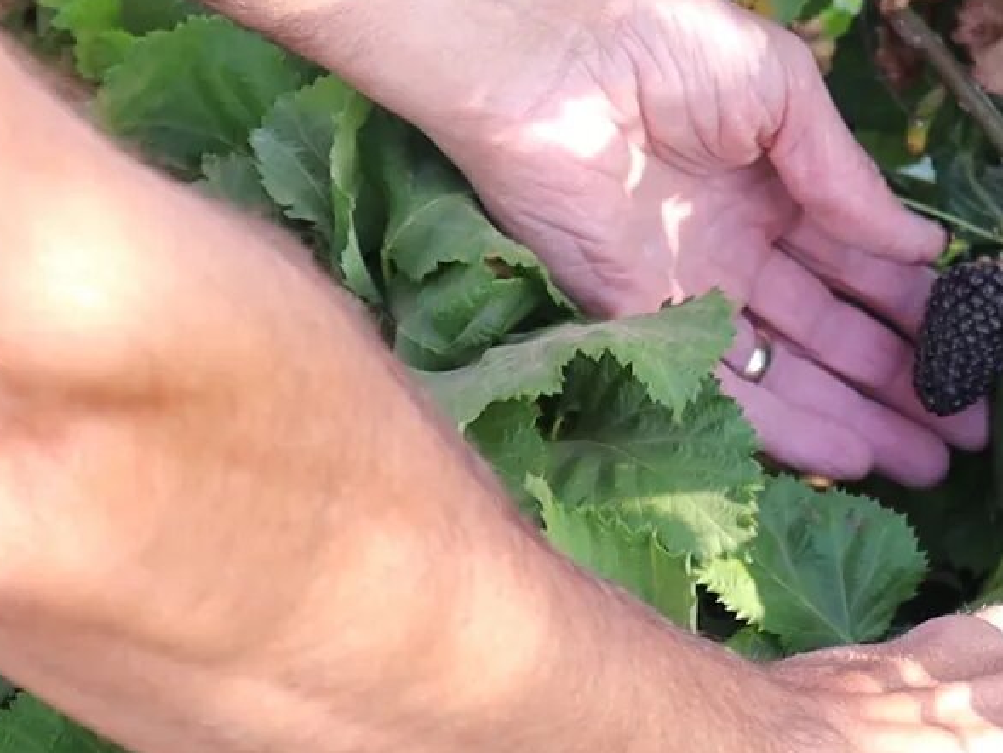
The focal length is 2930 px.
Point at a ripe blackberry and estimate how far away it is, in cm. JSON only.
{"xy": [969, 333], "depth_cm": 78.3}
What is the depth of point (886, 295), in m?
0.83
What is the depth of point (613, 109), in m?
0.77
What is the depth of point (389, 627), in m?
0.56
